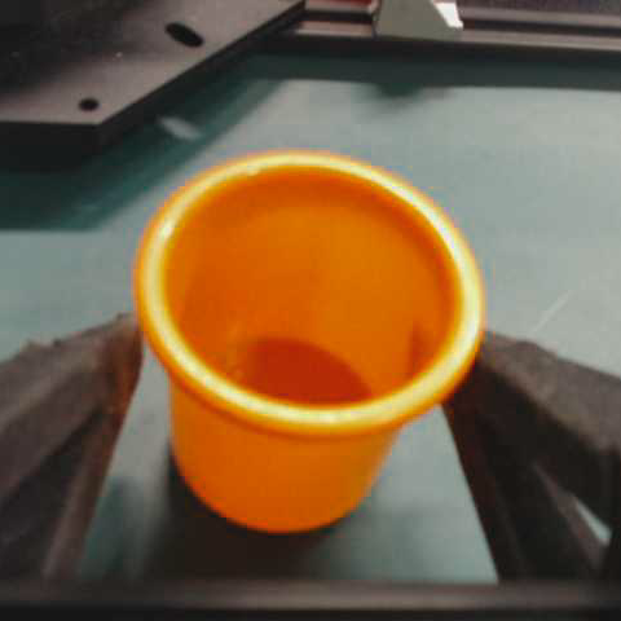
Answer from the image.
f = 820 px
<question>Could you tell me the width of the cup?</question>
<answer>approx. 5.5 centimeters</answer>
